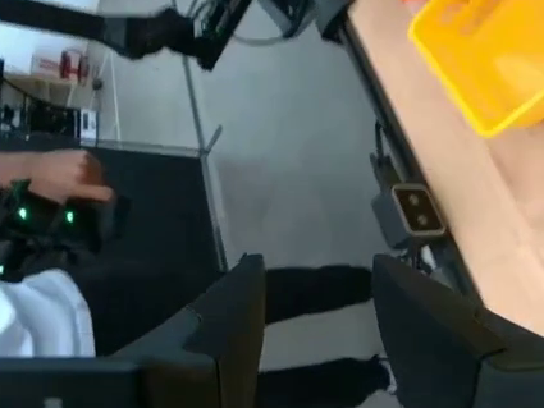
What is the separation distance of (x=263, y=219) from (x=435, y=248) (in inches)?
66.03

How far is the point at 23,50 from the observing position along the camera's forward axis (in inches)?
182.76

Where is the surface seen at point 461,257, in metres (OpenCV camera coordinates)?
(0.151, 0.043, 0.325)

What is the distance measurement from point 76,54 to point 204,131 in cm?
343.1

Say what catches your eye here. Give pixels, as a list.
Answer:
- controller [33,223]

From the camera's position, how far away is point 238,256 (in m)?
2.177

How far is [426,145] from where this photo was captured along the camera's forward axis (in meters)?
0.355

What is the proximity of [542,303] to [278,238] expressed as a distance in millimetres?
1622

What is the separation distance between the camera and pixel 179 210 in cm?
227.2

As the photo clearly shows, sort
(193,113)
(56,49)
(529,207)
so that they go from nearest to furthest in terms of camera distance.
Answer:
(529,207) < (193,113) < (56,49)

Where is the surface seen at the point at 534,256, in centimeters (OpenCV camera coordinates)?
(18.2, 3.6, 28.0)

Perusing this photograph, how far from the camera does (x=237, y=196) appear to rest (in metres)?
2.217

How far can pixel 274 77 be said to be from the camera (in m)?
1.964

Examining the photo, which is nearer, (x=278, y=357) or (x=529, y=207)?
(x=529, y=207)

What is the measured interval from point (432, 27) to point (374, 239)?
116.9 centimetres

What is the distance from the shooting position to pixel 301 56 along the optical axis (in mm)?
1795

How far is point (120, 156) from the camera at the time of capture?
224.7cm

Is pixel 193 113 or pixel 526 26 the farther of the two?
pixel 193 113
